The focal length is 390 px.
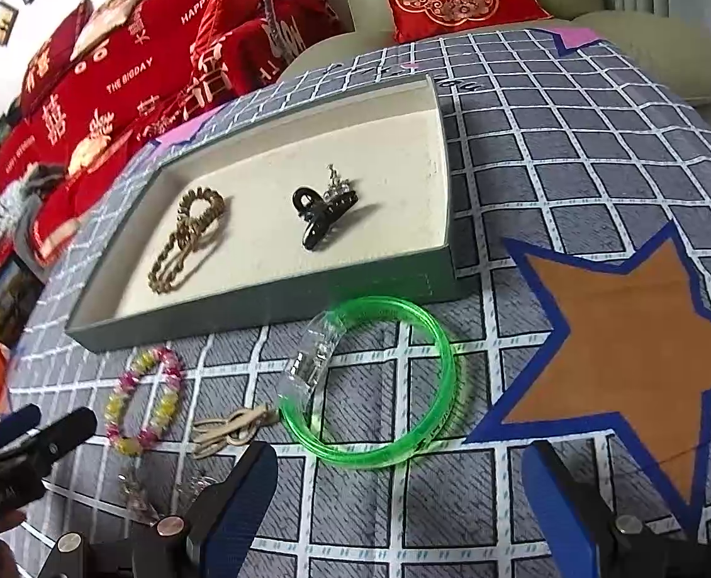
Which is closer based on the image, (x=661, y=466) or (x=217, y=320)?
(x=661, y=466)

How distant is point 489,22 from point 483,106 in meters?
0.733

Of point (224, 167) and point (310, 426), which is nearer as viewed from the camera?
point (310, 426)

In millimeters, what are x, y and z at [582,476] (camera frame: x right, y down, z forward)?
(81, 65, 109)

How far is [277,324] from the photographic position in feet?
0.675

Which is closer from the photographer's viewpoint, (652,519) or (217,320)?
(652,519)

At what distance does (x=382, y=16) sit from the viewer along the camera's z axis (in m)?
0.911

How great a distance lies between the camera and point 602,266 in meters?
0.159

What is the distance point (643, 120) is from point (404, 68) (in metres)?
0.264

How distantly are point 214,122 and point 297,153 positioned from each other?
27.1 centimetres

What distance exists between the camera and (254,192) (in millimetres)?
301

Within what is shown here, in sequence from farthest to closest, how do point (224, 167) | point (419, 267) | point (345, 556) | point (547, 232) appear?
point (224, 167), point (547, 232), point (419, 267), point (345, 556)

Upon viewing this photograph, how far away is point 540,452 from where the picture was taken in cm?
9.1

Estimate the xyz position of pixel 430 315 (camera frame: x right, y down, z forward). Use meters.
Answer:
(0.031, 0.011, 0.157)

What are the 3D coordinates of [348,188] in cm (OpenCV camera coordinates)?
(-0.5, -6.8, 25.7)

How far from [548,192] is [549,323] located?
0.092 meters

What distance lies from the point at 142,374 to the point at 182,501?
99mm

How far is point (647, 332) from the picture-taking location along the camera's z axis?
0.131m

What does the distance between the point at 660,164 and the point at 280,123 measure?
30.5cm

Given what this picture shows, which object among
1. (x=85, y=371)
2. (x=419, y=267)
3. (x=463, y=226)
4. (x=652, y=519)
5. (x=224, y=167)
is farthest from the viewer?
(x=224, y=167)

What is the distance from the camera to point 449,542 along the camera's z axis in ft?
0.365

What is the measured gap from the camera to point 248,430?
0.561 feet

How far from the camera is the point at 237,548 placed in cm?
7.3
